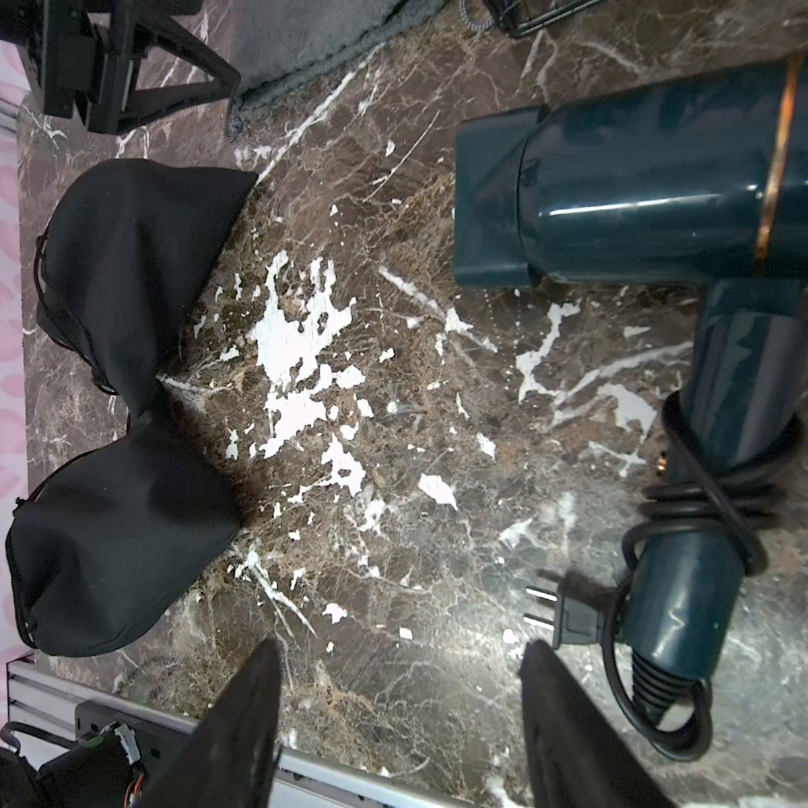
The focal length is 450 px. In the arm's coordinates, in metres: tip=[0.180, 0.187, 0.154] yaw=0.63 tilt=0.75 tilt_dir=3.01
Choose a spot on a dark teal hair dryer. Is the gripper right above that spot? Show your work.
Dark teal hair dryer: at (754, 180)
Going straight down, the gripper lands at: (573, 528)
Gap right in the picture ≈ 0.066 m
Gap up in the picture ≈ 0.115 m
Picture right, in the arm's axes = (cos(yaw), sin(yaw)) = (cos(0.63), sin(0.63)) = (0.808, 0.589)
Picture up, in the arm's axes = (-sin(yaw), cos(yaw)) = (-0.589, 0.808)
Move = gap right * picture right + gap up * picture up = 0.066 * (0.808, 0.589) + 0.115 * (-0.589, 0.808) = (-0.014, 0.132) m
Target = tip + move = (0.180, 0.187) + (-0.014, 0.132) = (0.166, 0.319) m
Distance to move = sqrt((-0.014)^2 + 0.132^2) = 0.133 m
Lined up (within 0.02 m)? 0.133 >= 0.02, so no
